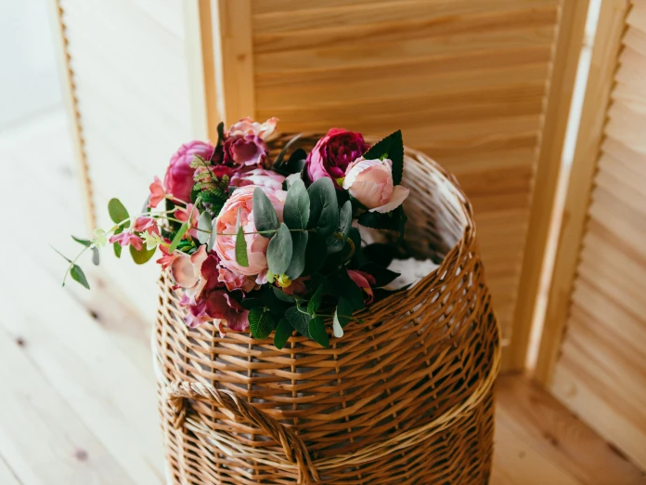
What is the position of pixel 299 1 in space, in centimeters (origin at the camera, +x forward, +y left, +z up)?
(106, 3, 32)

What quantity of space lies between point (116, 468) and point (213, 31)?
73 cm

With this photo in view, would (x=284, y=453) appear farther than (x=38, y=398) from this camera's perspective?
No

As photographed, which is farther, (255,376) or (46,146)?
(46,146)

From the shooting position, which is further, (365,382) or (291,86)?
(291,86)

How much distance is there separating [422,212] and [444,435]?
0.34 m

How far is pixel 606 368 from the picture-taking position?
1333 millimetres

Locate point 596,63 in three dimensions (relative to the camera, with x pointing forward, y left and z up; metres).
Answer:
(1.15, -0.39, 0.26)

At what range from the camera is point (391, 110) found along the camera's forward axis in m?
1.18

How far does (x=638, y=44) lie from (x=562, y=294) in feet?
1.48

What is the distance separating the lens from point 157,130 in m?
1.28

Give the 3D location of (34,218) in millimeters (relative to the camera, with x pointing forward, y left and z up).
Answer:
(1861, 670, 55)

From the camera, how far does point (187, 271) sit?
854 millimetres

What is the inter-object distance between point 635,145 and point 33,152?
4.96 ft

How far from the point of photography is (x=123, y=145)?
138 cm

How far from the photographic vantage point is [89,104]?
1423 mm

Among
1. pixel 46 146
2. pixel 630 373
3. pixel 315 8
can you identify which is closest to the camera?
pixel 315 8

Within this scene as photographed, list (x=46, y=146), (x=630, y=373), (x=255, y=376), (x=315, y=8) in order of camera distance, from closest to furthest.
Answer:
(x=255, y=376), (x=315, y=8), (x=630, y=373), (x=46, y=146)

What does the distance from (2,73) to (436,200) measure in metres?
1.55

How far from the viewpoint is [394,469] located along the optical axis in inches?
36.4

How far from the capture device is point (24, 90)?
2.22 m

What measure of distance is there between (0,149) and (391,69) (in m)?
1.33

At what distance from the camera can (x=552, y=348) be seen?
1.44 meters
